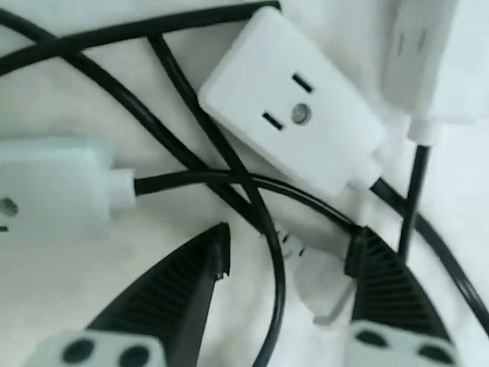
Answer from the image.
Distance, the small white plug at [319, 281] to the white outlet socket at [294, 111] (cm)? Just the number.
6.5

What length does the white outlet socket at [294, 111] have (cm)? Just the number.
5.3

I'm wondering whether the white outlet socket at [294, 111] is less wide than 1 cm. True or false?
false

